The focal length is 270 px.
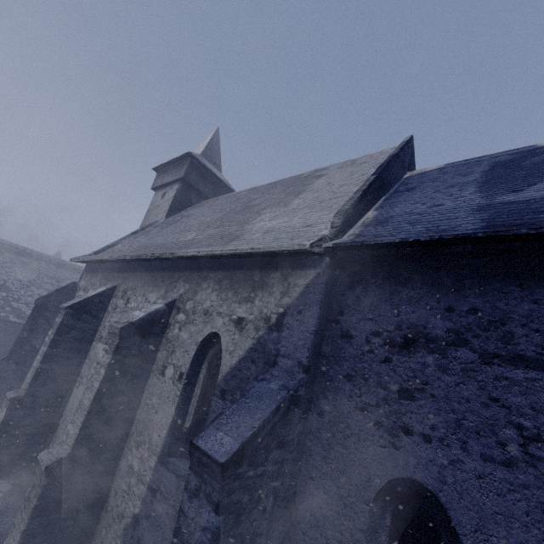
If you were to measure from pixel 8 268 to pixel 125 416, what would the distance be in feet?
85.0

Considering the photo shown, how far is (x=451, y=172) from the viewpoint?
24.0ft

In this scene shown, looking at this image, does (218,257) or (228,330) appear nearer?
(228,330)

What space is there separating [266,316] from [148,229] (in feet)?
40.0

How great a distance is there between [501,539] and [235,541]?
2.86 meters

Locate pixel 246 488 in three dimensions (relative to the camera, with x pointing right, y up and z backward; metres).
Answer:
(-0.32, -2.73, -3.43)

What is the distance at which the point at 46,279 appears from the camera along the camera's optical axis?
2534 cm

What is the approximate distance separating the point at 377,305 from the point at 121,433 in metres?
6.39

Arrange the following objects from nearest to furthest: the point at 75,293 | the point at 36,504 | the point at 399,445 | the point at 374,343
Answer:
the point at 399,445, the point at 374,343, the point at 36,504, the point at 75,293

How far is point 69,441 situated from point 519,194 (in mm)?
9769

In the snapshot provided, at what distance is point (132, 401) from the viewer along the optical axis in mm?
6484

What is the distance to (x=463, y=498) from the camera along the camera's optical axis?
3.01 m

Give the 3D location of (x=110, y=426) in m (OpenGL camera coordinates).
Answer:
(-3.63, -3.48, -6.13)

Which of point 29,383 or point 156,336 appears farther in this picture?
point 29,383

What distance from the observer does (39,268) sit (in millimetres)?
25703

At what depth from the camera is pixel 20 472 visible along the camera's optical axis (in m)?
8.16

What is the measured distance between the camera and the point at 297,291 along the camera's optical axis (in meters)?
5.00

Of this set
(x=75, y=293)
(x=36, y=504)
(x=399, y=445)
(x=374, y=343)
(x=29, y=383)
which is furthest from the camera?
(x=75, y=293)

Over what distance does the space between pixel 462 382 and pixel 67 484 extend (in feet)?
24.5

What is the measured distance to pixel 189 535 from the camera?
125 inches

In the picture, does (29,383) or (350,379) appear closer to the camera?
(350,379)

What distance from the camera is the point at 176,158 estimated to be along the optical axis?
56.9 feet

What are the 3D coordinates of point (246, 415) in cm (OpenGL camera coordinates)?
(-36, -199, -379)
